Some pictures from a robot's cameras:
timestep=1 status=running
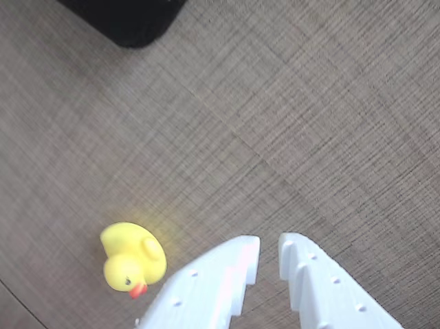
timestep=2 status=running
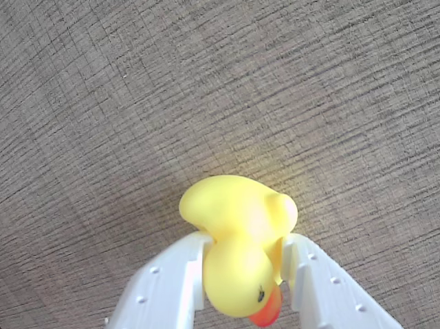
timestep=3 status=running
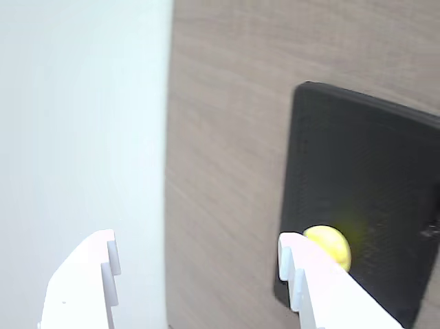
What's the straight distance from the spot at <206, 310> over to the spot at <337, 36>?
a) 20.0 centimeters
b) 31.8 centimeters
b) 31.8 centimeters

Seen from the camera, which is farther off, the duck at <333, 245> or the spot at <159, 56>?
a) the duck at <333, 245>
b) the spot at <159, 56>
b) the spot at <159, 56>

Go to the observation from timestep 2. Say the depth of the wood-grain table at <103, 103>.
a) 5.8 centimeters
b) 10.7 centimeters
b) 10.7 centimeters

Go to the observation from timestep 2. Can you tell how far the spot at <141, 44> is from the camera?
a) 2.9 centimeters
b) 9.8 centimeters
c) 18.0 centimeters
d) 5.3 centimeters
b) 9.8 centimeters

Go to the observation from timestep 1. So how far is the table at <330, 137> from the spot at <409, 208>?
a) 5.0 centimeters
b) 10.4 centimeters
a) 5.0 centimeters

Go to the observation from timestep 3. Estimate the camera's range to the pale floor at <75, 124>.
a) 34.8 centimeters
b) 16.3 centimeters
a) 34.8 centimeters

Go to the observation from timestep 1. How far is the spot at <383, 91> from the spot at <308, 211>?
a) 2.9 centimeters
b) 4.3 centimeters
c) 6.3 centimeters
c) 6.3 centimeters

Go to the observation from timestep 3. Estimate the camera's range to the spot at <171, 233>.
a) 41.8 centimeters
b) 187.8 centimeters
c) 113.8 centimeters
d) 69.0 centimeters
a) 41.8 centimeters

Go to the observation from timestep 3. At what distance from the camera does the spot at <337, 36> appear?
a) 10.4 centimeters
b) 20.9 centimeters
b) 20.9 centimeters

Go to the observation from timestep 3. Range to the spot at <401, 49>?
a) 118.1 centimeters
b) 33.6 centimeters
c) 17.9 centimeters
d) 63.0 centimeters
c) 17.9 centimeters

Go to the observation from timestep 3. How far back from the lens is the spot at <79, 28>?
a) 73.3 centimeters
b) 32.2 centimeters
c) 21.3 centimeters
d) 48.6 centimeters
b) 32.2 centimeters

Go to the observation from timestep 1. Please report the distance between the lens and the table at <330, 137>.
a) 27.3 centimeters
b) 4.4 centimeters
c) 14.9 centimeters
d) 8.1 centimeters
c) 14.9 centimeters

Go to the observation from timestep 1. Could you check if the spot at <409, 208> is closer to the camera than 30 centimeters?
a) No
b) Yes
b) Yes

